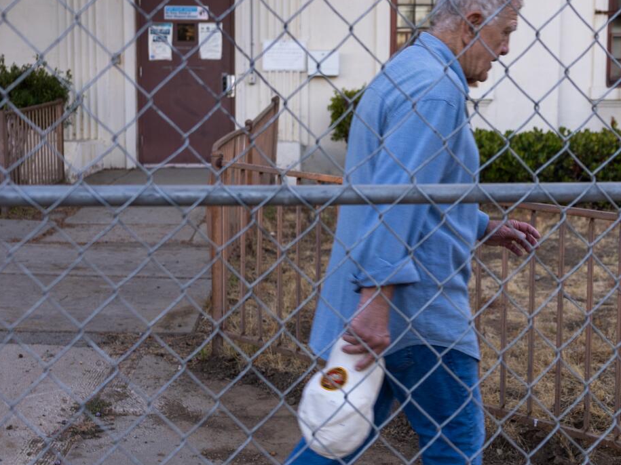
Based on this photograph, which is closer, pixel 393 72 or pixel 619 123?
pixel 393 72

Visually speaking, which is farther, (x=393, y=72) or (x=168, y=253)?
(x=168, y=253)

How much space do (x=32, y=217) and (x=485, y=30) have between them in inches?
276

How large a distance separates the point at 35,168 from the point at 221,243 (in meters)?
5.77

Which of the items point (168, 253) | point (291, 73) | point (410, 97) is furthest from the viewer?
point (291, 73)

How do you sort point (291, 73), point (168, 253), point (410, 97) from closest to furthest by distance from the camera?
point (410, 97) < point (168, 253) < point (291, 73)

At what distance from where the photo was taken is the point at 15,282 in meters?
6.62

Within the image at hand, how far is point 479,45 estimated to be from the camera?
2613 millimetres

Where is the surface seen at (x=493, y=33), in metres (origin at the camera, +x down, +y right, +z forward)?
(-0.53, 0.49, 2.60)

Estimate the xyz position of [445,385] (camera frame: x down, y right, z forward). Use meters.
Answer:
(0.42, 0.37, 2.69)

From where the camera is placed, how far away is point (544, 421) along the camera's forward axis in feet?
13.8

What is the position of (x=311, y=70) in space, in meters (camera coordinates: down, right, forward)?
(-1.85, 0.02, 11.23)

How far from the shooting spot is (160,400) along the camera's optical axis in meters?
4.70

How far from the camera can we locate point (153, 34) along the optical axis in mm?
11858

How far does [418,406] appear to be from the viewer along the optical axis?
272 cm

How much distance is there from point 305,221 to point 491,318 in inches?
97.3

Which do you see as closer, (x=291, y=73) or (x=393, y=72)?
(x=393, y=72)

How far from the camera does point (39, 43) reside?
12.0m

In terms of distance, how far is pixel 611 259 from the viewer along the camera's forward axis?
24.9 feet

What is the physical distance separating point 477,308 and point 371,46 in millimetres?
7394

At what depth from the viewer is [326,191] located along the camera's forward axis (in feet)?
6.23

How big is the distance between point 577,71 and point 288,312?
7652 millimetres

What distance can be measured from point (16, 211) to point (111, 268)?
2.13 metres
